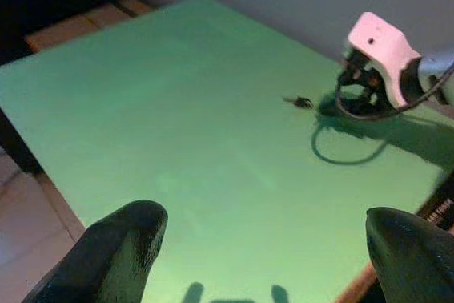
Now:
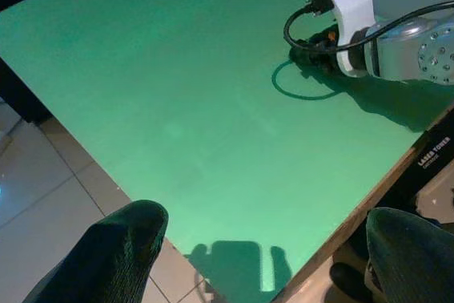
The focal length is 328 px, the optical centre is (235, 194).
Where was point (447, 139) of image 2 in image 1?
[449, 201]
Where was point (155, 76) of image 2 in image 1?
[152, 124]
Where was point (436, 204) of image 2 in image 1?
hidden
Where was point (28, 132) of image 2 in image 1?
[24, 183]
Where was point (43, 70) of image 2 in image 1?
[39, 116]
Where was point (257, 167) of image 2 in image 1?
[255, 219]
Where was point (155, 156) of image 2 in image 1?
hidden
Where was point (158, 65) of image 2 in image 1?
[157, 113]
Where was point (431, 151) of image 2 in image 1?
[434, 212]
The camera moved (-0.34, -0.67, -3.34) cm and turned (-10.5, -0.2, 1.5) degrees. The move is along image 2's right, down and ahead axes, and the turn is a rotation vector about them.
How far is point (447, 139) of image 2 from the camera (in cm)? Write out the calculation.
Same point in image 1: (449, 201)
Lens distortion: small
Without the rotation = (449, 201) rotated by (10.5, 0.2, -1.5) degrees = (453, 135)
Disparity in x = 453 - 447 = 6 px, too small to triangulate
Depth ≈ 81.1 cm
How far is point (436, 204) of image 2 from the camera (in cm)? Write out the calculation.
Same point in image 1: hidden, so can't triangulate
Depth ≈ 89.0 cm
